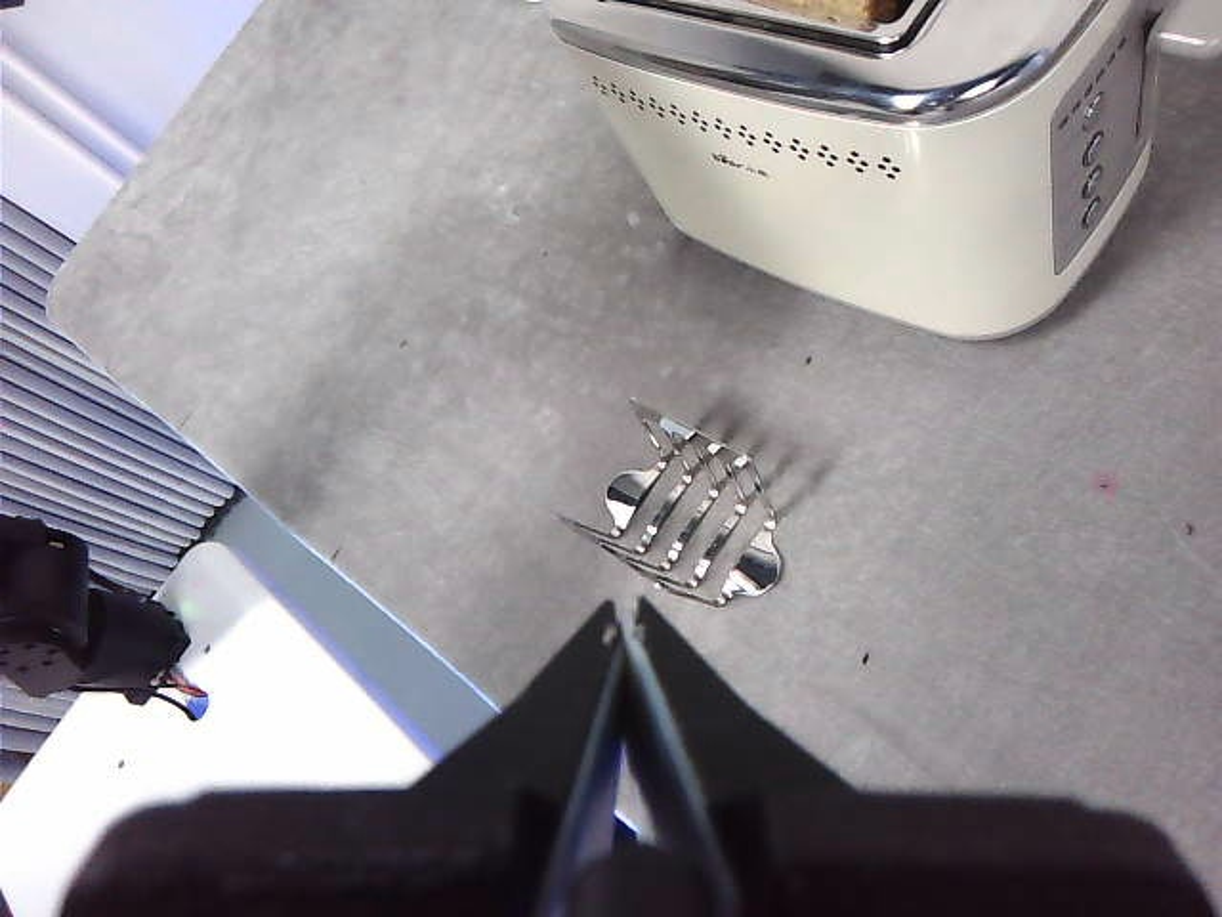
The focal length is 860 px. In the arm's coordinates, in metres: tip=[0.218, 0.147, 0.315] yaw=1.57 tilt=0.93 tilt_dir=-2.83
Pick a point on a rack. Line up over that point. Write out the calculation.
Rack: at (684, 511)
Spot straight below the gripper: (882, 840)
Offset right in the picture ~ -0.083 m
Offset up in the picture ~ 0.165 m
Picture right, in the arm's axes = (cos(yaw), sin(yaw)) = (cos(1.57), sin(1.57)) = (0.001, 1.000)
Picture up, in the arm's axes = (-sin(yaw), cos(yaw)) = (-1.000, 0.001)
Move = offset right * picture right + offset up * picture up = -0.083 * (0.001, 1.000) + 0.165 * (-1.000, 0.001) = (-0.165, -0.083) m
New position = tip + move = (0.218, 0.147) + (-0.165, -0.083) = (0.053, 0.064) m
Distance to move = sqrt((-0.165)**2 + (-0.083)**2) = 0.185 m
Lined up to begin with (within 0.02 m)? 0.185 >= 0.02, so no
